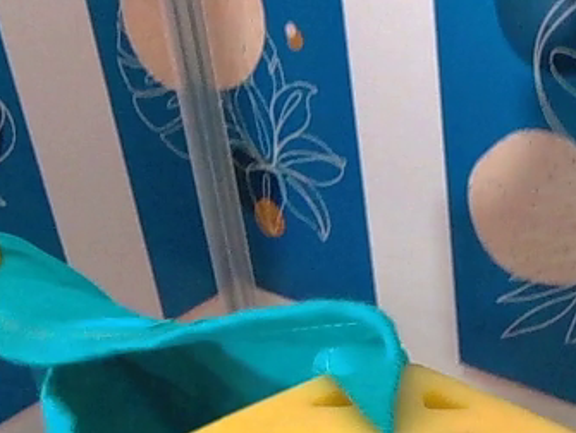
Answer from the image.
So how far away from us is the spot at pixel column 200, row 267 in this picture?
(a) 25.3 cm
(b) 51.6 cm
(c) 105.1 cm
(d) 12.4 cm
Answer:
c
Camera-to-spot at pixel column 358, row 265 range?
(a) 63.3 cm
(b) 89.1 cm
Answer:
b
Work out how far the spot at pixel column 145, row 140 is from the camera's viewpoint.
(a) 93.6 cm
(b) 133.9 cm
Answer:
a
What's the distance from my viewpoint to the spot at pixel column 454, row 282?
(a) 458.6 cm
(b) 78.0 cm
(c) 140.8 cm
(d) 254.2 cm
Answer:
b
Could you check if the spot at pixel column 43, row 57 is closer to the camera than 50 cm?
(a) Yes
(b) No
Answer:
b
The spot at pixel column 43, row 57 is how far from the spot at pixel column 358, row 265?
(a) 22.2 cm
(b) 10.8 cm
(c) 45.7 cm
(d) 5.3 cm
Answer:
c
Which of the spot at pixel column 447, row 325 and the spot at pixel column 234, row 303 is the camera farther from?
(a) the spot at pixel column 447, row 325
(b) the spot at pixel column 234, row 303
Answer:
b
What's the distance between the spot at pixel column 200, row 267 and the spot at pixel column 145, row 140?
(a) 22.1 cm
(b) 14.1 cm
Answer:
a
